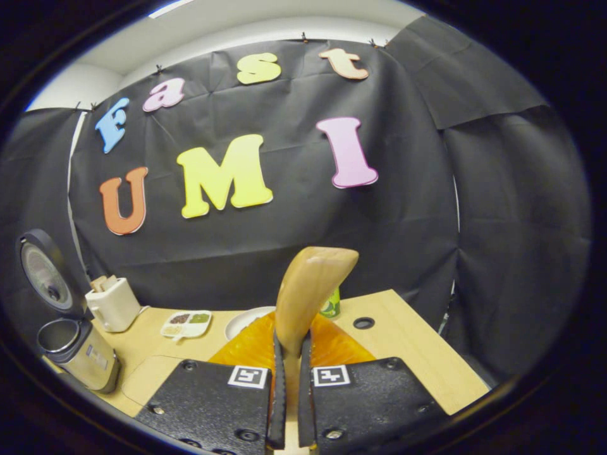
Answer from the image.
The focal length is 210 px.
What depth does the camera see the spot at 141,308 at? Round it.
55 centimeters.
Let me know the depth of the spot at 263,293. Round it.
70 centimeters.
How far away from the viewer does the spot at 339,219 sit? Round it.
68 centimeters.
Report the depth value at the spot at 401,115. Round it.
63 centimeters.
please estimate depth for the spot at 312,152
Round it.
65 centimeters.
